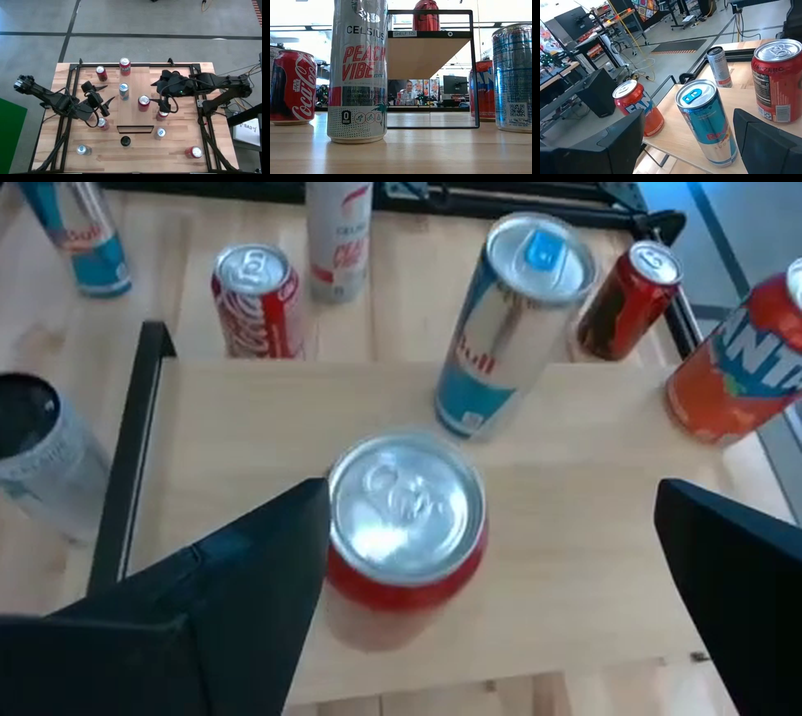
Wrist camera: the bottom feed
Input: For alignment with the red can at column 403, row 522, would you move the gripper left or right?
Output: Left
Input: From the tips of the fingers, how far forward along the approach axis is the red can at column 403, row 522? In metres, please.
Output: 0.059 metres
